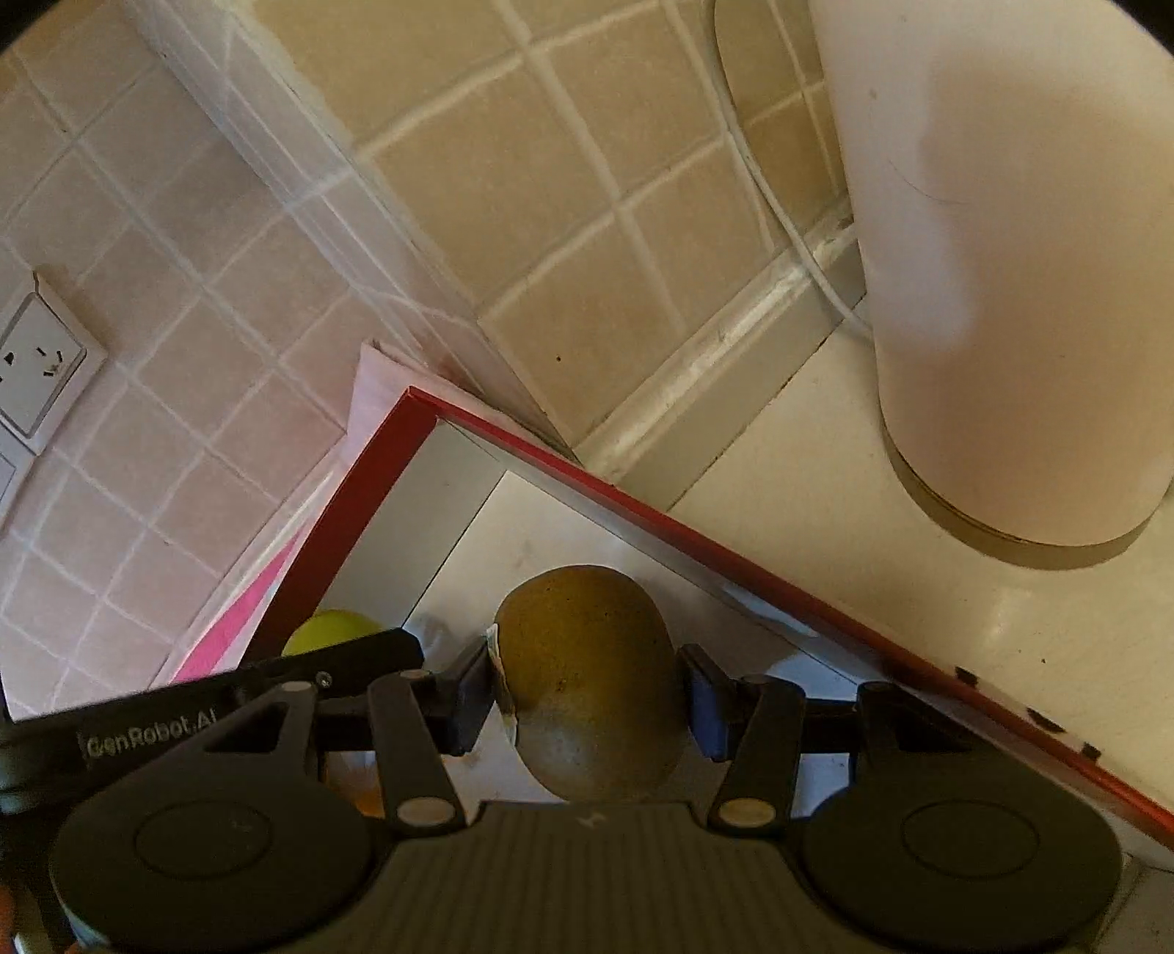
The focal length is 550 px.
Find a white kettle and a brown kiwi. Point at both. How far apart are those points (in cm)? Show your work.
White kettle: at (1012, 279), depth ≈ 10.0 cm
Brown kiwi: at (587, 682), depth ≈ 11.0 cm
Gap in the image plane ≈ 14.6 cm
Depth gap = 11.0 − 10.0 = 1.0 cm
Distance = √(gap in the image plane² + depth gap²) = √(14.6² + 1.0²) = 14.6 cm
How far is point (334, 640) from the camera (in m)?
0.164
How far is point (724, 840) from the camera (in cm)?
5.1
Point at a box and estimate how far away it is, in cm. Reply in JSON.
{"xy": [587, 478], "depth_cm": 13.7}
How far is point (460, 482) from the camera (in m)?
0.230
